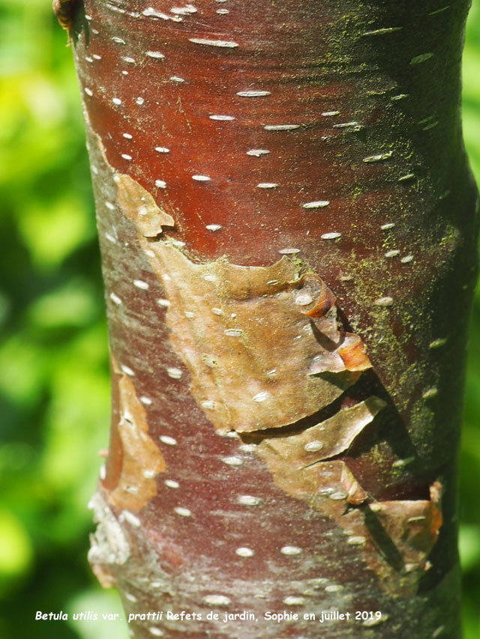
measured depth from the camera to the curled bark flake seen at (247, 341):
32.2 cm.
